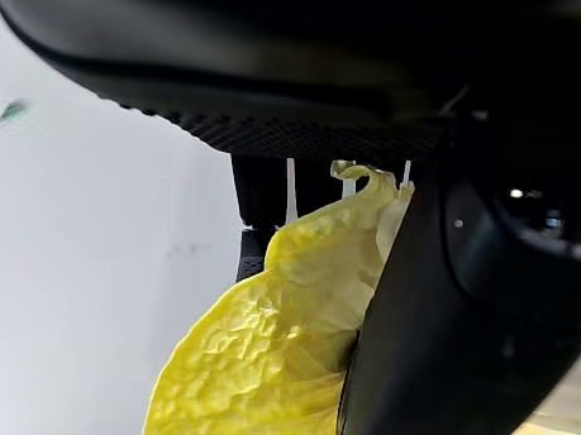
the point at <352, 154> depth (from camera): 8 cm.
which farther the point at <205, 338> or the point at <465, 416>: The point at <205, 338>.
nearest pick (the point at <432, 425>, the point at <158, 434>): The point at <432, 425>.
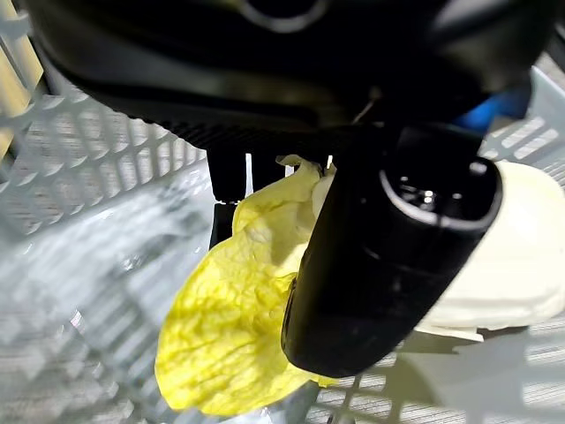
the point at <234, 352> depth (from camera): 11 cm.
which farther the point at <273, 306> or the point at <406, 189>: The point at <273, 306>.
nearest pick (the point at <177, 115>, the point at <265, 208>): The point at <177, 115>.
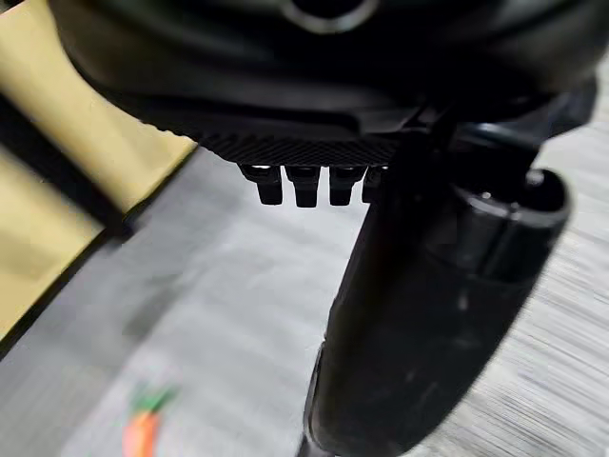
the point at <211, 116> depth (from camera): 6 cm.
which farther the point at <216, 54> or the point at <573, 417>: The point at <573, 417>.
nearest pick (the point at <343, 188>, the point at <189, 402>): The point at <343, 188>.
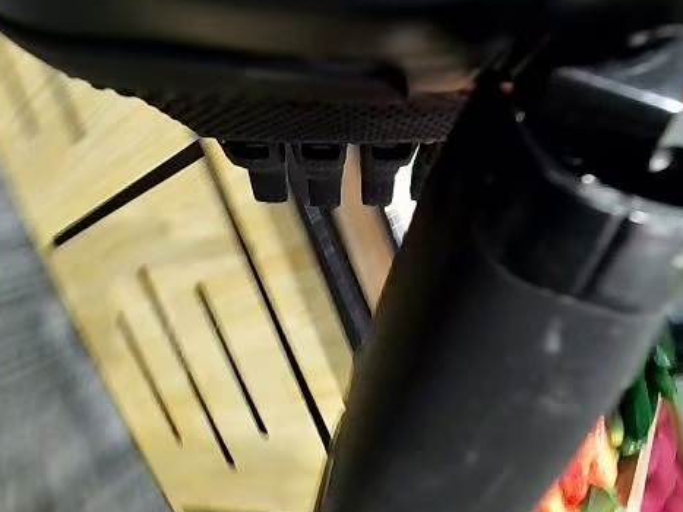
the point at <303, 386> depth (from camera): 47 cm.
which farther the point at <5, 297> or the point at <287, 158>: The point at <5, 297>.
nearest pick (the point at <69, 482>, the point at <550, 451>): The point at <550, 451>.
